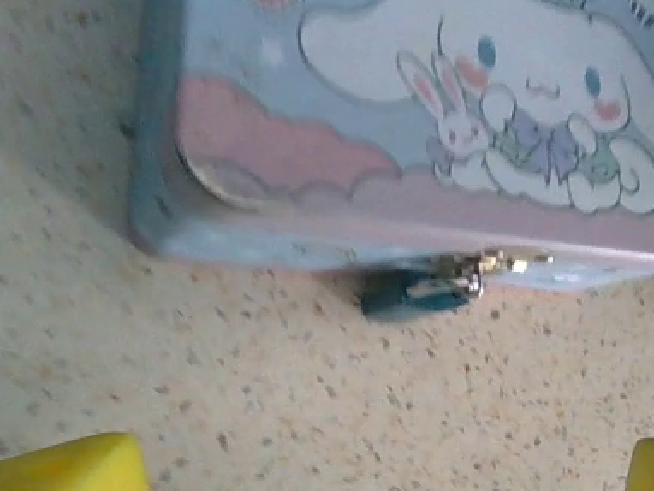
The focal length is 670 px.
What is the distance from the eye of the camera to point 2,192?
7.01 inches

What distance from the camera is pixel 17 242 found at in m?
0.18

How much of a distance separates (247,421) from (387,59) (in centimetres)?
10.9

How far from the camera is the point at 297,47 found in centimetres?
13.4

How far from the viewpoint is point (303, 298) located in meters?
0.21

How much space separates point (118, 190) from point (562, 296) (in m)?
0.16

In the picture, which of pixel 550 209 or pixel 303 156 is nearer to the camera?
pixel 303 156

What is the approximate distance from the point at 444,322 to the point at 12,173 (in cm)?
13.8

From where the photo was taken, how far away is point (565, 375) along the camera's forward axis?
0.796ft

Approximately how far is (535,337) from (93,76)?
17.1 cm

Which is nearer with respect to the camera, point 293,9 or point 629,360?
point 293,9

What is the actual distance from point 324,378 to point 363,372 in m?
0.01

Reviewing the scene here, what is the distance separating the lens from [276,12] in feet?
0.44

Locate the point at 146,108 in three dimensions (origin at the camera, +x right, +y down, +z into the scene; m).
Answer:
(-0.045, -0.034, 0.168)

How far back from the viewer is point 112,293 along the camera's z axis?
18.4cm

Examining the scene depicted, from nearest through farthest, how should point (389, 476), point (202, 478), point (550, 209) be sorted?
point (550, 209) < point (202, 478) < point (389, 476)

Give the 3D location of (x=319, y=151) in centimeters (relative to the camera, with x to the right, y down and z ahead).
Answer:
(-0.1, -1.9, 13.2)

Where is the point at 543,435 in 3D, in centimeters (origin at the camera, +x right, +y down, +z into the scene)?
(7.7, 6.8, 23.3)

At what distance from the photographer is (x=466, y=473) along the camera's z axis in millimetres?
218

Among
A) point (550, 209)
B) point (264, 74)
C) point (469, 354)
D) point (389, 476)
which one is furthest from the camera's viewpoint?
point (469, 354)

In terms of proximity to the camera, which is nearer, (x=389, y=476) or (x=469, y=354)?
(x=389, y=476)

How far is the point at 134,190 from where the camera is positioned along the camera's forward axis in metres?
0.18

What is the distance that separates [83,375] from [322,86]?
3.93 inches
